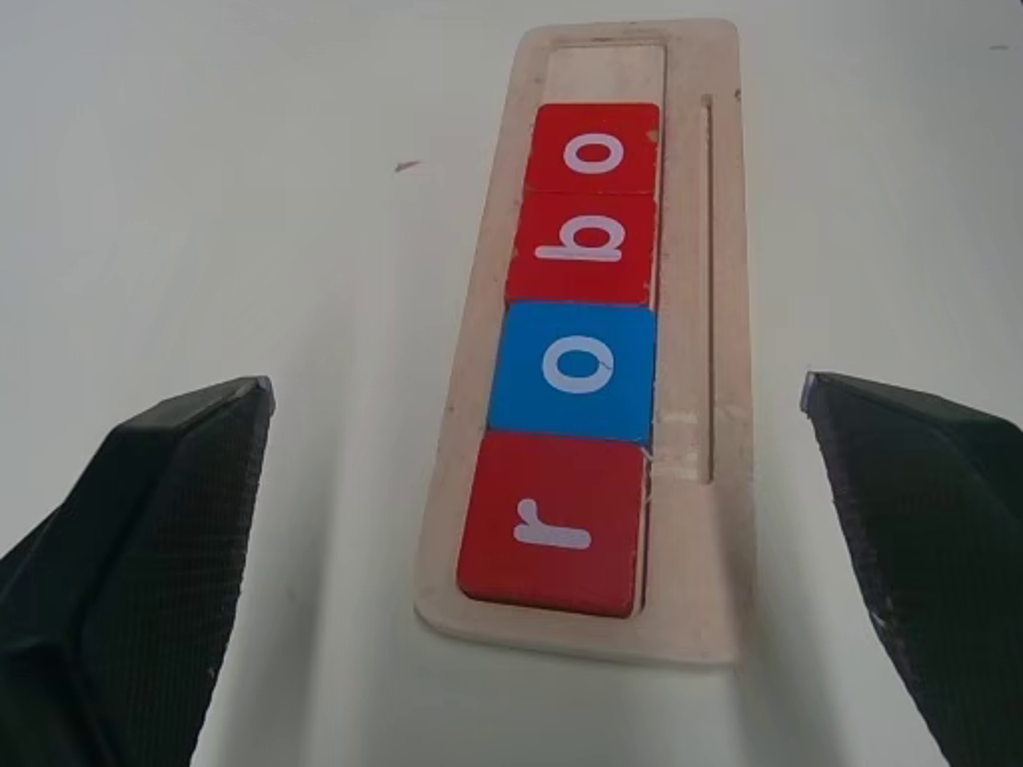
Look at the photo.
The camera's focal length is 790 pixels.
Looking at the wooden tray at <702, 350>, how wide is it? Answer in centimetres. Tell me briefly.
The physical width of the wooden tray at <702, 350> comes out to 5.5 cm.
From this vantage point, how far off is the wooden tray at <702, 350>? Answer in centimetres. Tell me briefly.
The wooden tray at <702, 350> appears at a camera distance of 14.7 cm.
